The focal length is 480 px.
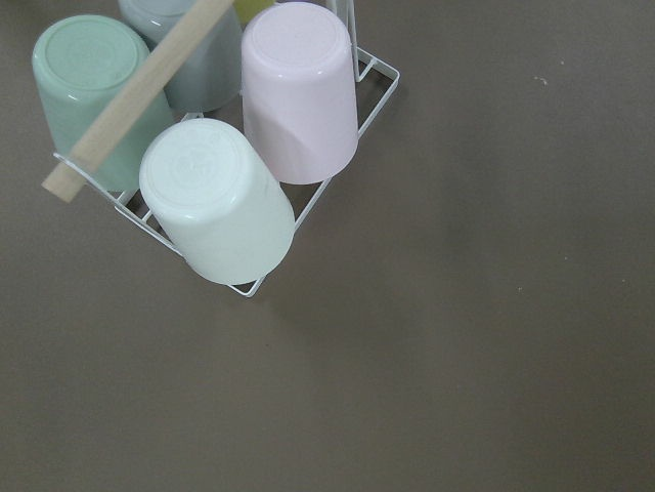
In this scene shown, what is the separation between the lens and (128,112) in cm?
21.8

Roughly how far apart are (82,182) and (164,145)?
0.132ft

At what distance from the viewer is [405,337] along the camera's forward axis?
36.4 cm

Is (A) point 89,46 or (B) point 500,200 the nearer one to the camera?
(A) point 89,46

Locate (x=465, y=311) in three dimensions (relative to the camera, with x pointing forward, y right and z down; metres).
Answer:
(0.369, 0.106, 0.048)

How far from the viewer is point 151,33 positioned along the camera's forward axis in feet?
0.81

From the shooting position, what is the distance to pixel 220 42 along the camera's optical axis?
0.904ft

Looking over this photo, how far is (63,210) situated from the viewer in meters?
0.38

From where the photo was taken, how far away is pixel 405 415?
0.35m

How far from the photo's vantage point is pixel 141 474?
34.0 centimetres

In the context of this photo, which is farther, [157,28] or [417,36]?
[417,36]

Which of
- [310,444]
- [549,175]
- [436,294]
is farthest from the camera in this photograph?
[549,175]

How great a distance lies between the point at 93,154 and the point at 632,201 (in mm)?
399

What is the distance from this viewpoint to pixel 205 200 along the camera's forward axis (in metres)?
0.22

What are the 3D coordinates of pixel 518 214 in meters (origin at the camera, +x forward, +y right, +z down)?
(0.388, 0.155, -0.028)

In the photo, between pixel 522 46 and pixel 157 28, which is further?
pixel 522 46

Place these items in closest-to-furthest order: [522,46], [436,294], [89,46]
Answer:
[89,46] < [436,294] < [522,46]

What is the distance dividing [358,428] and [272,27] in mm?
271

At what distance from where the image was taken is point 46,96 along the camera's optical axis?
235mm

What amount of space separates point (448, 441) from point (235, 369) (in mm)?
165

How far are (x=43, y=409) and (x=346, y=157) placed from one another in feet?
0.94

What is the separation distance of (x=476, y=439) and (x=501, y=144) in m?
0.24

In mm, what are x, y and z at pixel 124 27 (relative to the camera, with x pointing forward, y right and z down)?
(245, -105, -114)
